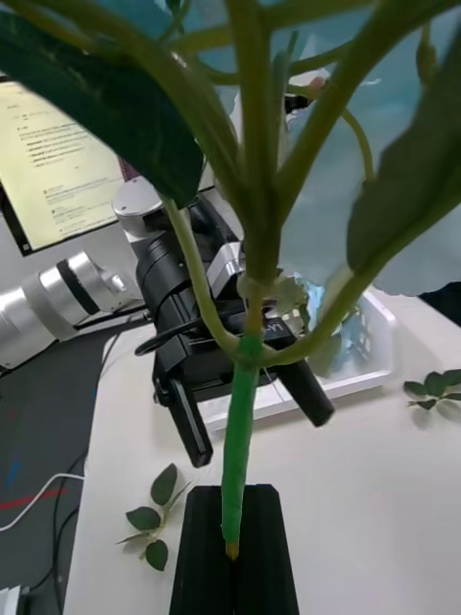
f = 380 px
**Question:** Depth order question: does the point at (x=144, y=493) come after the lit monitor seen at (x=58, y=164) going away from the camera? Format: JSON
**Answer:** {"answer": false}

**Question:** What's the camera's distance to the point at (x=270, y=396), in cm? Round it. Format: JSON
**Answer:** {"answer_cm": 66}

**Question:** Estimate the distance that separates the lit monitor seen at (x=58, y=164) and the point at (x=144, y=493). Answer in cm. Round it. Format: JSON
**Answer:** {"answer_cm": 144}

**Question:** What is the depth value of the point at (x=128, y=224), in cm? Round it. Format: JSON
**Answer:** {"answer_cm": 37}

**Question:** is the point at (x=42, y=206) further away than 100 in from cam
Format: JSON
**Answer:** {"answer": false}

